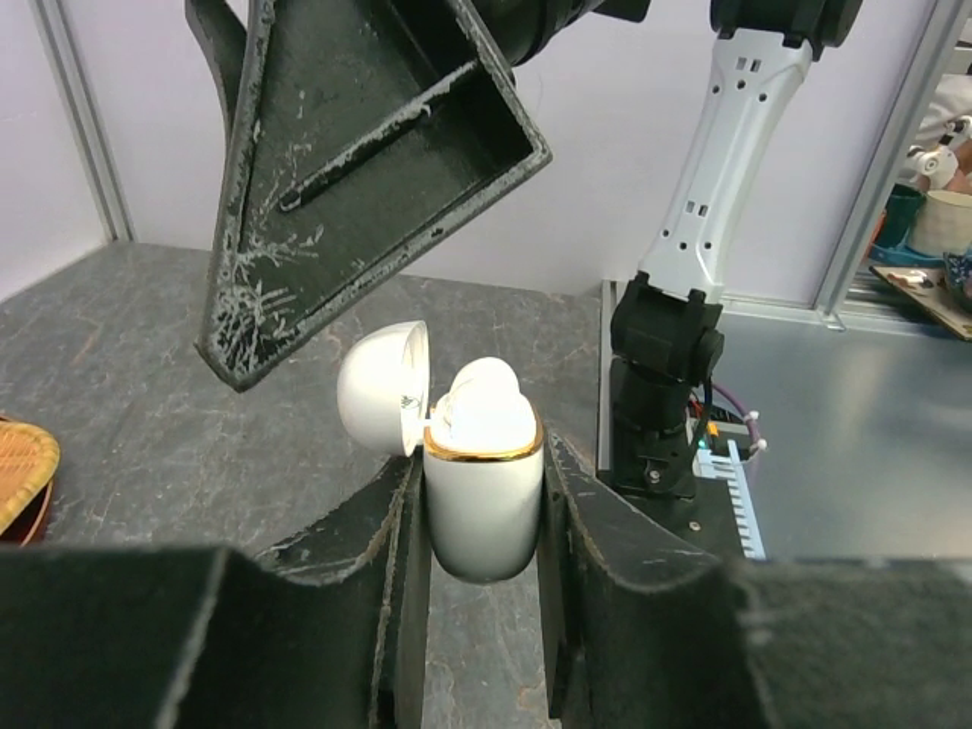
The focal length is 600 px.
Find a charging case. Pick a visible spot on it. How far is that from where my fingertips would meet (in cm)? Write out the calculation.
Where the fingertips would meet: pixel (487, 441), depth ≈ 14.9 cm
Charging case: pixel (483, 489), depth ≈ 10.3 cm
Forward = object depth - fingertip depth = 10.3 - 14.9 = -4.6 cm
Right of the fingertips ≈ 0.0 cm
Down from the fingertips ≈ 0.3 cm
Straight-line distance = √(forward² + right² + down²) = √((-4.6)² + 0.0² + 0.3²) = 4.6 cm
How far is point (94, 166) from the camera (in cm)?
82.9
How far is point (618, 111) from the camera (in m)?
0.706
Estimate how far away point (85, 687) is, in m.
0.030
